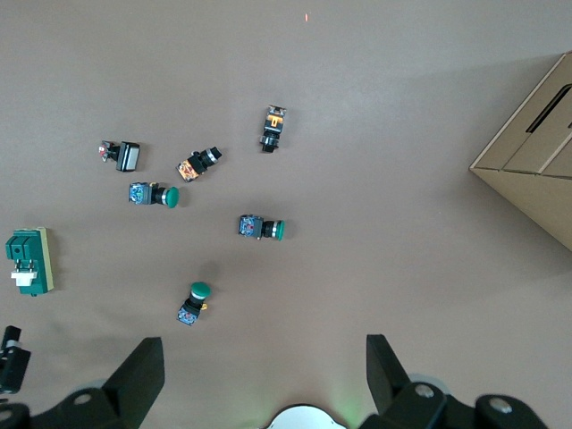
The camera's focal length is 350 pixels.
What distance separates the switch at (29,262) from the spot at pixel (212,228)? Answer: Somewhere around 32.9 centimetres.
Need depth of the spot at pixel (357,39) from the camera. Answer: Maybe 57.6 centimetres.
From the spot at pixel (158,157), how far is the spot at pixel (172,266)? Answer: Estimated: 20.5 centimetres.
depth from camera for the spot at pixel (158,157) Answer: Estimated at 61.4 centimetres.
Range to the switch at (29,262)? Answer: 61.1 centimetres.
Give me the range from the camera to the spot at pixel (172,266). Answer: I'd say 65.5 centimetres.
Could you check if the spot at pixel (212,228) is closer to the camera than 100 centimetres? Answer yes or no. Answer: Yes
